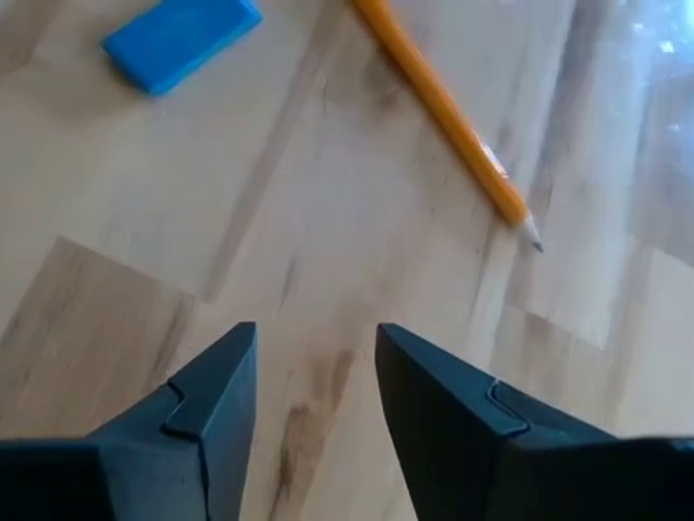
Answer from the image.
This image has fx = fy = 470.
How long is a straight line from the fingertips to the pencil located at (487, 168)?
=> Roughly 0.091m
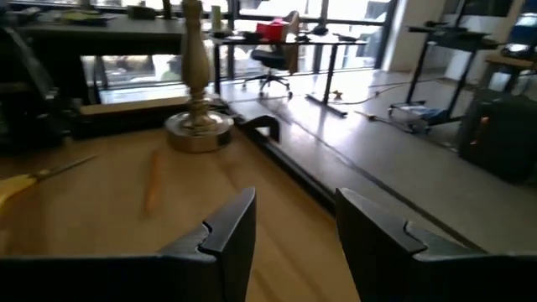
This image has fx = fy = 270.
How long is a straight line from the fingertips to the scissors located at (19, 183)?
=> Roughly 0.444m
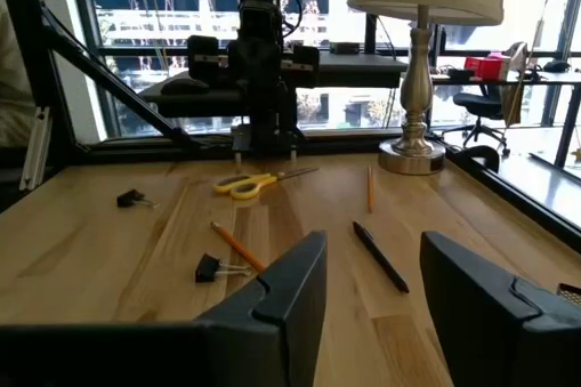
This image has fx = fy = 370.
How long is a straight line from the fingertips to the dark pen located at (365, 238)?
=> Roughly 0.341m
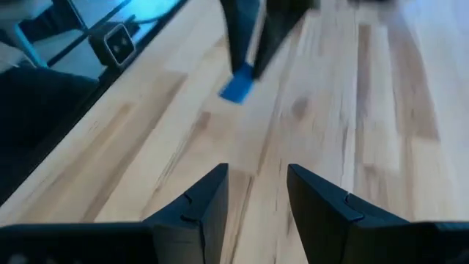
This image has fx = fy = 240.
How long is a straight line from the fingertips to the blue eraser located at (242, 86)?
=> Roughly 0.113m
